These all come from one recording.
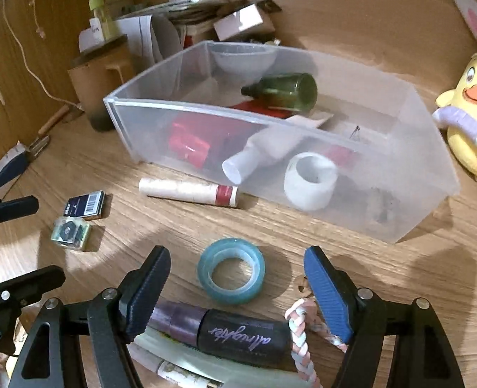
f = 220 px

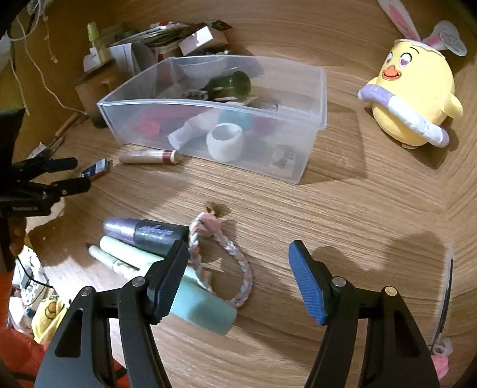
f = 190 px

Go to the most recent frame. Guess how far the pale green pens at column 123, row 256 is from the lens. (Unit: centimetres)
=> 13.0 cm
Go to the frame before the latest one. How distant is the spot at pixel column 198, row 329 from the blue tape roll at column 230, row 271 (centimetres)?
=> 4.9 cm
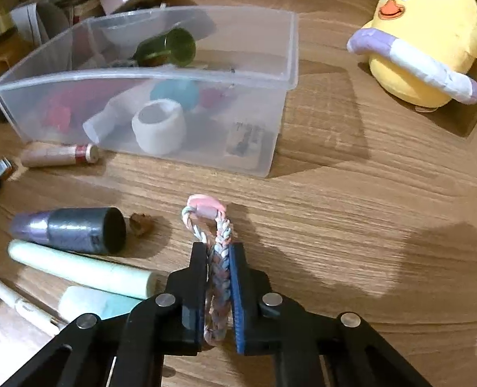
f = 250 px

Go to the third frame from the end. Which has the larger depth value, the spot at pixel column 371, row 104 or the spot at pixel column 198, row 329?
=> the spot at pixel column 371, row 104
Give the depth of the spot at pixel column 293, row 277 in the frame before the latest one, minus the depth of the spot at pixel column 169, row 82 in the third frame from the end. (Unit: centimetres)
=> -7.0 cm
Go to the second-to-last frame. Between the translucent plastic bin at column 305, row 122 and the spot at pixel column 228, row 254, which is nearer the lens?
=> the translucent plastic bin at column 305, row 122
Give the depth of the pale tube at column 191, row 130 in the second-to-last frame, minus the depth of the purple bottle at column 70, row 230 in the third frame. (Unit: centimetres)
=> 5.5 cm
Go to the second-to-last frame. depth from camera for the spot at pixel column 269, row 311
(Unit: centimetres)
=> 11.6 cm
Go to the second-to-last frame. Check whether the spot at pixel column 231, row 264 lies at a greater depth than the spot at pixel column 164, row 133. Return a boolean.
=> false
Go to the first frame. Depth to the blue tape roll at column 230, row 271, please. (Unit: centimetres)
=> 13.6 cm
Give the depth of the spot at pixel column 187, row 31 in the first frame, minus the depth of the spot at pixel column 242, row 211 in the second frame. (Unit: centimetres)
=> 7.8 cm
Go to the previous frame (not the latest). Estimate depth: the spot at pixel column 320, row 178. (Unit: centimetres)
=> 18.3 cm
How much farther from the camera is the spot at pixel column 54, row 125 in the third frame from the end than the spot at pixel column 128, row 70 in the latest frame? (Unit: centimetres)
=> 18.5 cm
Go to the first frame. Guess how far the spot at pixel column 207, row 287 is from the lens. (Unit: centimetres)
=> 11.7 cm
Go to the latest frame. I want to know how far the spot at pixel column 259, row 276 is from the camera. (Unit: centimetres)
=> 9.1 cm
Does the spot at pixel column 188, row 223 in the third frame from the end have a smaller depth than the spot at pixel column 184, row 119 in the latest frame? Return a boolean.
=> false
